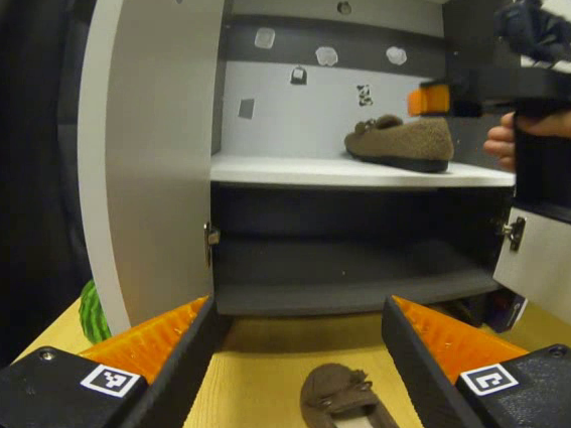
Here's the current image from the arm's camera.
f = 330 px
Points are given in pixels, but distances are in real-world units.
pixel 412,200 to pixel 294,83 straight line = 38.4 cm
pixel 467,168 to pixel 474,207 straight line = 9.5 cm
pixel 447,175 to pixel 139,385 straight line = 42.0 cm
